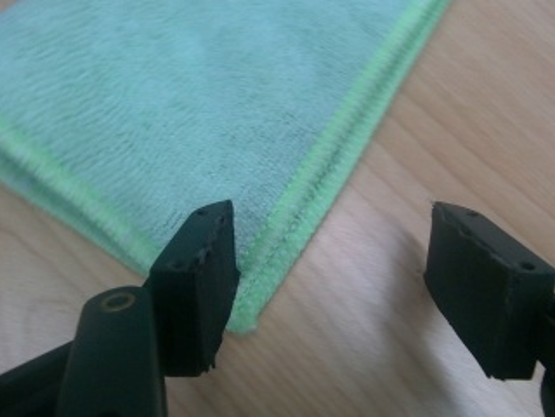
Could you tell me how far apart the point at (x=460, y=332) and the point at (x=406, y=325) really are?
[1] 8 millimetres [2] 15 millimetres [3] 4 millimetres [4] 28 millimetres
4
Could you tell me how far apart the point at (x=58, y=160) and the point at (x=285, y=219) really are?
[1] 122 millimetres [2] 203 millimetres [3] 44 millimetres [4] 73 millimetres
4
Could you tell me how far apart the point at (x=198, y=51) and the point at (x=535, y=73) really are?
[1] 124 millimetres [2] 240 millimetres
1
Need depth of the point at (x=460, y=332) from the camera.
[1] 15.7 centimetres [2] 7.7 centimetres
2
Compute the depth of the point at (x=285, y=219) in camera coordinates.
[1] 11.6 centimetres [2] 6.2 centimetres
1
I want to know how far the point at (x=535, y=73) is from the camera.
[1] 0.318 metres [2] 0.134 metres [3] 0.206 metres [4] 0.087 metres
2
